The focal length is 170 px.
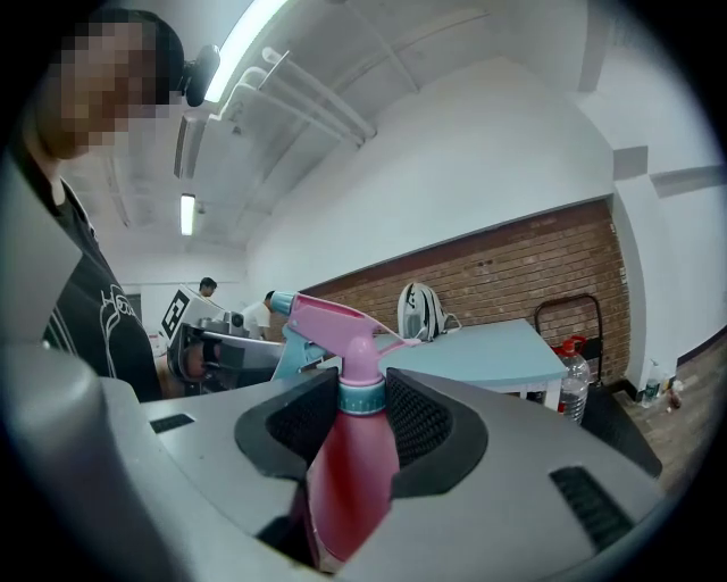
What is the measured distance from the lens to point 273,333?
325.4cm

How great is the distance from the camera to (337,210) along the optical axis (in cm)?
181.4

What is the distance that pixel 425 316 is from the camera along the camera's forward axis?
1082 mm

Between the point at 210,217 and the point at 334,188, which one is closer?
the point at 334,188

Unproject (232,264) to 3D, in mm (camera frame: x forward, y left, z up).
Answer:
(3471, 3129, 561)

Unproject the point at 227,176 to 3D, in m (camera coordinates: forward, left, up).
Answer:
(1.846, 1.991, 1.625)

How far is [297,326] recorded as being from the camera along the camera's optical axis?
0.345 feet

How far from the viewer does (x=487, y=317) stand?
3.645 feet

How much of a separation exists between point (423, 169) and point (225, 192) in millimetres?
2910

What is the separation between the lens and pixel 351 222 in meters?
1.701

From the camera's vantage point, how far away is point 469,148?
3.221 ft

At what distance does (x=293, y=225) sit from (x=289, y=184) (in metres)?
0.697

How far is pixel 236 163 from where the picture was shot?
169.6 cm

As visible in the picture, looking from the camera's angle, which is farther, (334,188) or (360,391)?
(334,188)

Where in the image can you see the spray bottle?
(348,455)

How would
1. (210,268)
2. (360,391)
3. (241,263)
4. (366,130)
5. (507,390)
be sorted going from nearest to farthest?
(360,391), (507,390), (366,130), (210,268), (241,263)

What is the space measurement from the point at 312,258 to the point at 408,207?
4.305ft

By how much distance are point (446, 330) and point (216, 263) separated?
4547mm
